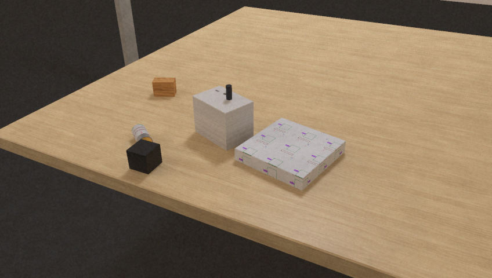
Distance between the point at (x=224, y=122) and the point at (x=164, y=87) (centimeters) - 26.1cm
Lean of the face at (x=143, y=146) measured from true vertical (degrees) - 90°
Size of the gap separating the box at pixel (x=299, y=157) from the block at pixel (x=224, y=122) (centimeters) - 2.0cm
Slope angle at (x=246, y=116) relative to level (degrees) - 90°
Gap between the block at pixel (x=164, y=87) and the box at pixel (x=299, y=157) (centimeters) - 26.4cm
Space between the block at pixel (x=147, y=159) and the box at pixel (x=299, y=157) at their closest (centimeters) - 12.3cm
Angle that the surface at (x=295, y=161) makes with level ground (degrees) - 0°
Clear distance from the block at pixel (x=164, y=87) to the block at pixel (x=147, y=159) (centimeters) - 23.9cm
